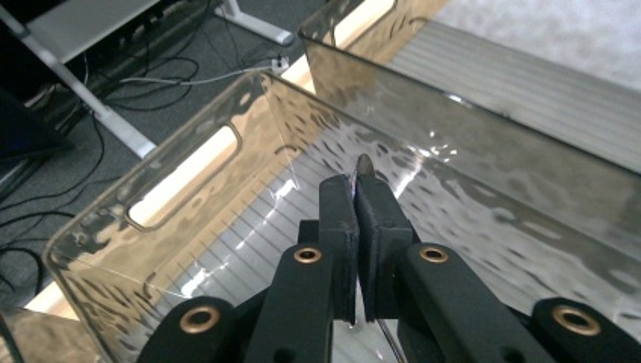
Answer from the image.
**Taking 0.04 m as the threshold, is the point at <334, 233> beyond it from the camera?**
Yes

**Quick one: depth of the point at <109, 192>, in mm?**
Roughly 174 mm

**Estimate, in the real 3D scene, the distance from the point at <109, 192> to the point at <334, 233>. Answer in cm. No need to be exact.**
Roughly 15 cm

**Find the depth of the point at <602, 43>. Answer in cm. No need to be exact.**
Roughly 23 cm

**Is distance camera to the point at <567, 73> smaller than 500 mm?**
Yes

